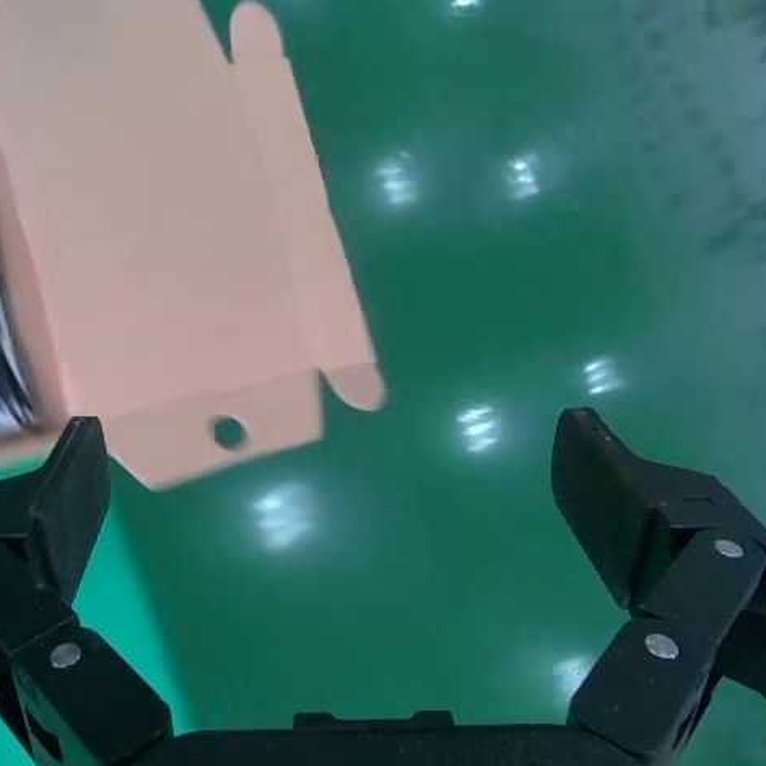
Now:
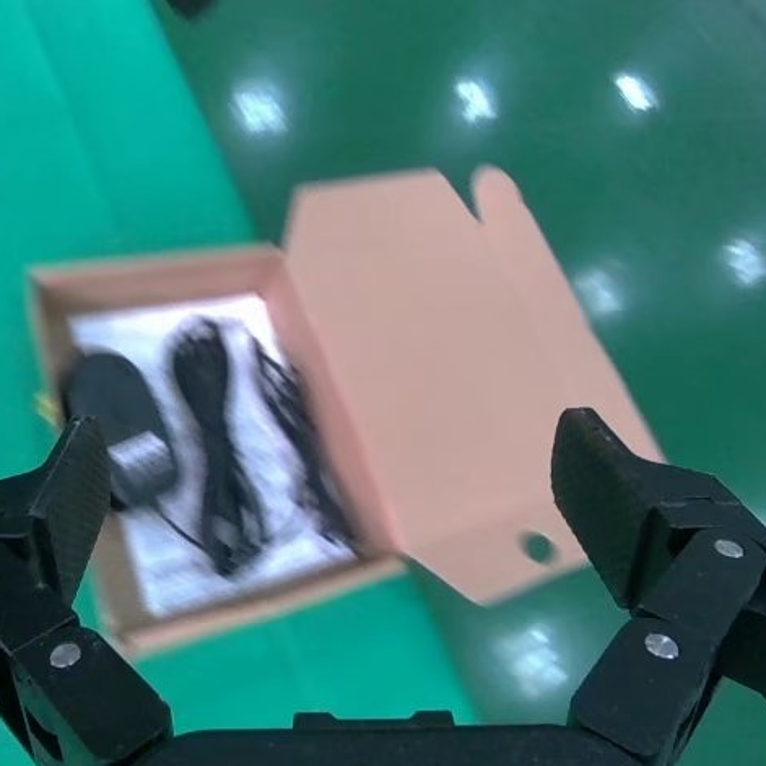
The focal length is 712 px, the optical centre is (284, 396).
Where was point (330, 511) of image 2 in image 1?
[1, 371]
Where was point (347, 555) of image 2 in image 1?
[12, 422]
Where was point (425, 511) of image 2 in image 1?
[108, 385]
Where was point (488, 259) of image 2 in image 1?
[237, 111]
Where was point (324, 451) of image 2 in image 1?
[3, 301]
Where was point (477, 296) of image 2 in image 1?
[215, 151]
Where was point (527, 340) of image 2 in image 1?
[263, 211]
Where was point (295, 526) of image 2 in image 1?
out of view
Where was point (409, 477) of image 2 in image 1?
[95, 345]
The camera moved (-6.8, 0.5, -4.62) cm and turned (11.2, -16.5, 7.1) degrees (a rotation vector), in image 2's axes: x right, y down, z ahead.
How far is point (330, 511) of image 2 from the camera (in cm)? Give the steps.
In image 1: (1, 371)
Lens distortion: small
Corrected for the turn = (1, 371) rotated by (-11.2, 16.5, -7.1) degrees = (225, 530)
Parallax in x = 225 − 330 = -105 px
Pixels from centre = 225 − 284 = -59 px
Depth = (focal length × move right − pixels from centre × move ahead) / parallax = (712 × (-6.8) − (-59) × (-4.62)) / (-105) = (-4841.6 − 272.58) / (-105) = -5114.18 / (-105) = 48.7 cm
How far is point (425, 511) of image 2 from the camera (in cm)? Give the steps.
In image 1: (108, 385)
Lens distortion: small
Corrected for the turn = (108, 385) rotated by (-11.2, 16.5, -7.1) degrees = (324, 534)
Parallax in x = 324 − 425 = -101 px
Pixels from centre = 324 − 284 = 40 px
Depth = (focal length × move right − pixels from centre × move ahead) / parallax = (712 × (-6.8) − 40 × (-4.62)) / (-101) = (-4841.6 − (-184.8)) / (-101) = -4656.8 / (-101) = 46.1 cm
